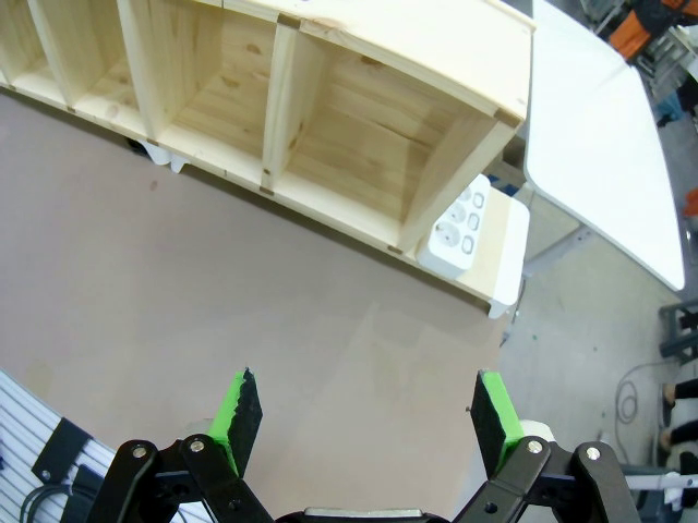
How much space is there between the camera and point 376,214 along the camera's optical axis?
53.5 centimetres

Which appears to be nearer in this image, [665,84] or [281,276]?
[281,276]

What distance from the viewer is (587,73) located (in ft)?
3.512

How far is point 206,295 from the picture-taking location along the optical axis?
507mm

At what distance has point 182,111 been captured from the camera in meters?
0.522

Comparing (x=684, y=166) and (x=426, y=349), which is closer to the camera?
(x=426, y=349)

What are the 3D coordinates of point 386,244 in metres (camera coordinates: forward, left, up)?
(0.527, -0.050, 0.033)

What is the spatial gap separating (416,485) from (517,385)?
128.2cm

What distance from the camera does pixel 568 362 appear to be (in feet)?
5.529

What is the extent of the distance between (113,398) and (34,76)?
0.585 m

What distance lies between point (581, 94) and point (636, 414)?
5.808 ft

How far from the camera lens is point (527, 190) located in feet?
6.506

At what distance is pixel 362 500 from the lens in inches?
18.02

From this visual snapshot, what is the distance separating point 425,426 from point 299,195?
36.2 cm

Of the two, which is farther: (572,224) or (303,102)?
(572,224)

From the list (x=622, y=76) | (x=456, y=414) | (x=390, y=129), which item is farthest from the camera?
(x=622, y=76)

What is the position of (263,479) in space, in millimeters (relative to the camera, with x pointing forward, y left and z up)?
(440, 108, -265)

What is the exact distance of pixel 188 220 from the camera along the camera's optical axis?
53.8cm

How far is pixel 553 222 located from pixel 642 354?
994 mm

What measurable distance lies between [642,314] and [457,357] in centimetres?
217.3

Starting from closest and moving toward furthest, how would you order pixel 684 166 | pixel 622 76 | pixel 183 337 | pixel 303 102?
pixel 303 102 → pixel 183 337 → pixel 622 76 → pixel 684 166

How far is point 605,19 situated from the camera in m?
3.492

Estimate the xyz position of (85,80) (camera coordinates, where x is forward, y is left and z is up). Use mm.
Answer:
(480, 424, 304)
